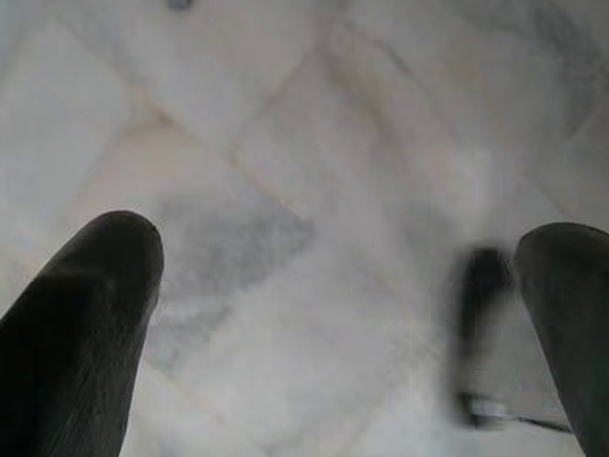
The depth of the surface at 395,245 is 62.5 centimeters.
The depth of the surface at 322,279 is 63.3 centimeters.
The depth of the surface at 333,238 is 62.9 centimeters.
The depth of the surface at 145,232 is 9.7 centimeters.
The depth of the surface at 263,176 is 62.9 centimeters.
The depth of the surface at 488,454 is 63.6 centimeters.
